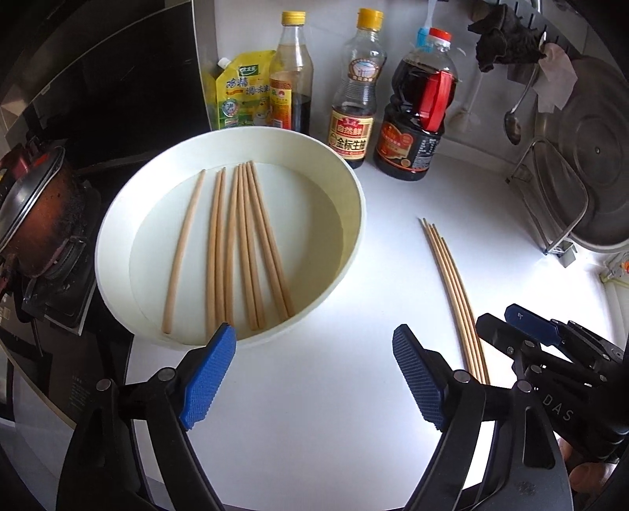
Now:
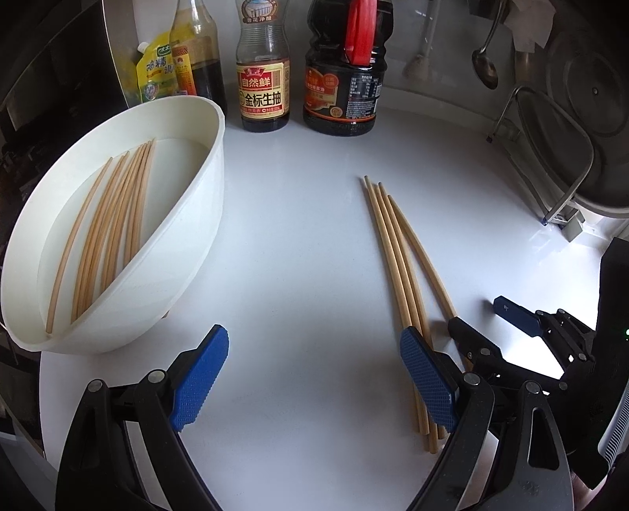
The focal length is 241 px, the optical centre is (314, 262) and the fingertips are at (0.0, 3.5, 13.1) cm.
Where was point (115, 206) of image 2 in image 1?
[234, 218]
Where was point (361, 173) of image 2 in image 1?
[420, 215]
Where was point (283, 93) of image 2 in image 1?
[367, 141]
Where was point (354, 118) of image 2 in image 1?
[417, 169]
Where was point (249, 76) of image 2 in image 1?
[346, 125]
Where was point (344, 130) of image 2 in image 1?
[406, 176]
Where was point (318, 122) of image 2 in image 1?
[386, 166]
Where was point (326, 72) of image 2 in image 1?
[404, 132]
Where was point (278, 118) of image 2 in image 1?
[358, 160]
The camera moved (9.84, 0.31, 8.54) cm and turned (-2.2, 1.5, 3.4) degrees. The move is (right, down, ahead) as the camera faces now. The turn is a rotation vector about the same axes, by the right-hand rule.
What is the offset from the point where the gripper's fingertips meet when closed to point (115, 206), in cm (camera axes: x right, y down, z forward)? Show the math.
Same point in image 1: (234, 218)
Lens distortion: too large to triangulate
Depth by eye ≈ 17.9 cm
Right of the camera ≈ -20.3 cm
Down from the camera ≈ -5.7 cm
Offset = (right, down, depth) - fingertips = (-20.3, -5.7, 17.9) - (0.0, 3.5, 13.1) = (-20.3, -9.2, 4.8) cm
Between the fingers? no
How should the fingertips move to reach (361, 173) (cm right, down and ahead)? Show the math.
Same point in image 1: (420, 215)
Lens distortion: too large to triangulate
Depth by eye ≈ 24.5 cm
Right of the camera ≈ 5.1 cm
Down from the camera ≈ -9.6 cm
Offset = (right, down, depth) - fingertips = (5.1, -9.6, 24.5) - (0.0, 3.5, 13.1) = (5.1, -13.1, 11.4) cm
Between the fingers? no
